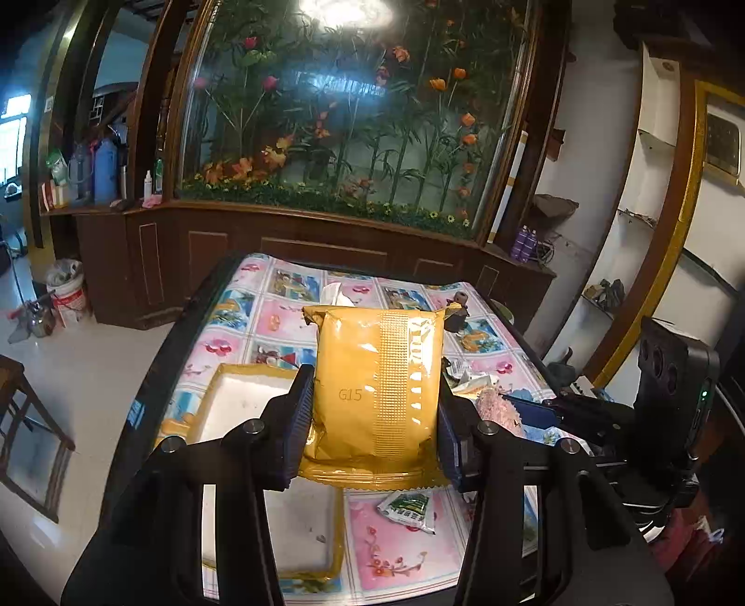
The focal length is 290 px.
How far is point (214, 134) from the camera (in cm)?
106.8
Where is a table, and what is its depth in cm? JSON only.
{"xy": [289, 299], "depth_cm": 63.1}
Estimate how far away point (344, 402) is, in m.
0.100
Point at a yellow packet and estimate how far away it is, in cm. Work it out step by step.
Position in the image: (377, 387)
Edge pixels: (313, 396), (437, 399)
Apparent size = √((437 - 313)² + (399 - 396)²) = 124 px
Actual size ≈ 4.6 cm
Depth = focal length × actual size / apparent size = 290 × 4.6 / 124 = 10.8 cm
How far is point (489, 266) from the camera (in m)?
1.594
